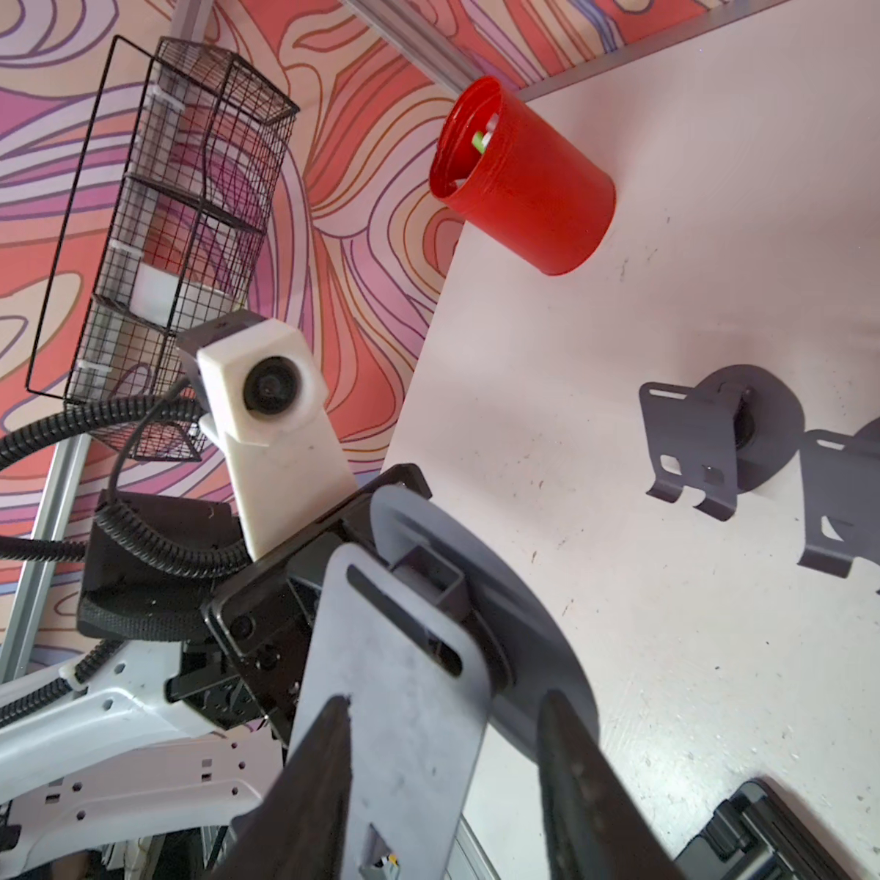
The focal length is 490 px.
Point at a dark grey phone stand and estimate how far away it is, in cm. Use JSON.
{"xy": [724, 429], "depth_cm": 29.5}
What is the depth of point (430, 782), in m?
0.113
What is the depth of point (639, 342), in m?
0.434
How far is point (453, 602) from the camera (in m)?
0.117
